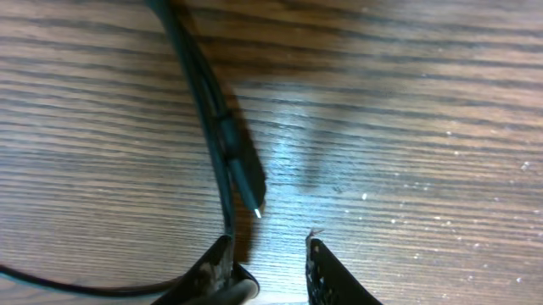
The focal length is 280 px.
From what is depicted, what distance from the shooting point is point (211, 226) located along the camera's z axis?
12.2 centimetres

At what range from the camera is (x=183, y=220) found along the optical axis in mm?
121

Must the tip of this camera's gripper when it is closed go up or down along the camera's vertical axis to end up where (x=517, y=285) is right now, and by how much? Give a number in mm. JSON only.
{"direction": "down", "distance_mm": 32}

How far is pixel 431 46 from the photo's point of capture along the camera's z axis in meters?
0.07

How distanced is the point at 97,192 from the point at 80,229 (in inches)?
1.24

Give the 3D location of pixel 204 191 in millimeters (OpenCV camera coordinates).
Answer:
(-27, 15, 109)

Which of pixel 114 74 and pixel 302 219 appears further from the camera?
pixel 302 219

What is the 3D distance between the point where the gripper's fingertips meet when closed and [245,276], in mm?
54

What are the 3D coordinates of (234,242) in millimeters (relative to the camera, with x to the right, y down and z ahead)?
(-17, 41, 127)

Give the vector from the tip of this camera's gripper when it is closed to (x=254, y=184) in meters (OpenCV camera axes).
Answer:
(-0.006, -0.023, 0.004)

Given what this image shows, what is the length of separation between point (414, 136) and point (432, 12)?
3.7 centimetres

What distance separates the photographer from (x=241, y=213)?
115 mm

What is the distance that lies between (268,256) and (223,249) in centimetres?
5.8

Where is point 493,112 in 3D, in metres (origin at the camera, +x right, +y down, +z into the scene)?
(0.066, -0.012, 0.082)

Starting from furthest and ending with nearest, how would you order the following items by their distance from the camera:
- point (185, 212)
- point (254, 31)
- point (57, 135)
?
point (185, 212) → point (57, 135) → point (254, 31)

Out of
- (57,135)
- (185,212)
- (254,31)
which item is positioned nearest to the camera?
(254,31)

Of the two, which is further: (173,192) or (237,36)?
(173,192)

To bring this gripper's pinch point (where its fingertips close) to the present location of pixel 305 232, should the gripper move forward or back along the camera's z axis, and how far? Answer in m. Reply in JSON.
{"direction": "forward", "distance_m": 0.025}

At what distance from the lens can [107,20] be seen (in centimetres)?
7.3

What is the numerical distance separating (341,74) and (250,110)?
0.03 meters

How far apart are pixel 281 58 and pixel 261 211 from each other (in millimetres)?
63

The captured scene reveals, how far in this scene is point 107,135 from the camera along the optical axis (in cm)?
9.6

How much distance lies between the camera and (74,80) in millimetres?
84

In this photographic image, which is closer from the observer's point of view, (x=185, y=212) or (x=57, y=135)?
(x=57, y=135)

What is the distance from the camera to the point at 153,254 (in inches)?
5.43

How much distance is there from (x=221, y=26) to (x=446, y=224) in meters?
0.11

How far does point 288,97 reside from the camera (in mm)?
83
